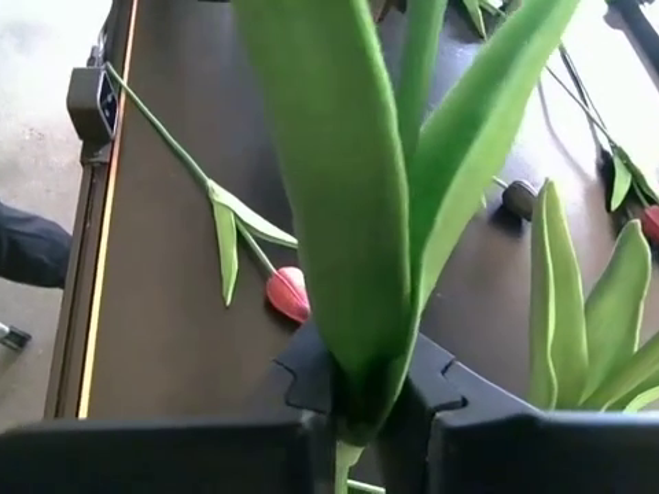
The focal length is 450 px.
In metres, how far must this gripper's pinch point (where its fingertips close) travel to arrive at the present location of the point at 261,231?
0.277

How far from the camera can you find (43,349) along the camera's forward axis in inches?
46.02

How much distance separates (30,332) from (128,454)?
4.645 ft

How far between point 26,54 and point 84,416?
1.734 meters

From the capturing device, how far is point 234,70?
476mm

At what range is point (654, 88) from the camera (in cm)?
62.4

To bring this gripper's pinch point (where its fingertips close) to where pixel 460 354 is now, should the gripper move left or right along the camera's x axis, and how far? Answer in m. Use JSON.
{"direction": "right", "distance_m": 0.101}

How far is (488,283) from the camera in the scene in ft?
1.355

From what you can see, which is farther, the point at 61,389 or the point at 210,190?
the point at 210,190

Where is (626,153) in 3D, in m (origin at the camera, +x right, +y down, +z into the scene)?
(0.338, -0.107, 0.514)

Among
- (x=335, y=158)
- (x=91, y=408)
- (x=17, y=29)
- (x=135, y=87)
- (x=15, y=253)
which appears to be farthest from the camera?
(x=17, y=29)

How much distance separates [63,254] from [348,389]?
862mm

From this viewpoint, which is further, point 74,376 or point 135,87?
point 135,87

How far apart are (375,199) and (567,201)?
485 mm

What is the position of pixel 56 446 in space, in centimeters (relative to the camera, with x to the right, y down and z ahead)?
(-2.1, 1.5, 3.4)

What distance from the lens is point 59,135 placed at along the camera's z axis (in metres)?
1.411

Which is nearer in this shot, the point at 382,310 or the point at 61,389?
the point at 382,310

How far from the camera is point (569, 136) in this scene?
1.765 ft

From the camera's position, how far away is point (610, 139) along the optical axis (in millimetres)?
541

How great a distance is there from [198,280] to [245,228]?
58 millimetres

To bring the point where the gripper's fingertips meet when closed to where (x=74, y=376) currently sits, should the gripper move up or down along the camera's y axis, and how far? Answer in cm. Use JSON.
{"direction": "down", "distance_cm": 7.2}

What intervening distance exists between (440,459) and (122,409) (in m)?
0.301

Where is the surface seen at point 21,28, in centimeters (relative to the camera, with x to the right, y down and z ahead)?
(-113.3, -80.5, 158.9)

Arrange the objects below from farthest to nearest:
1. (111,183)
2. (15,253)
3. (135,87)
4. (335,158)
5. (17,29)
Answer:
(17,29)
(15,253)
(135,87)
(111,183)
(335,158)

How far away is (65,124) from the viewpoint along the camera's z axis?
4.699ft

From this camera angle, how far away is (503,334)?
1.280ft

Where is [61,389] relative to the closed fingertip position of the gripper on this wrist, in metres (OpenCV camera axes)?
(-0.192, 0.079, 0.190)
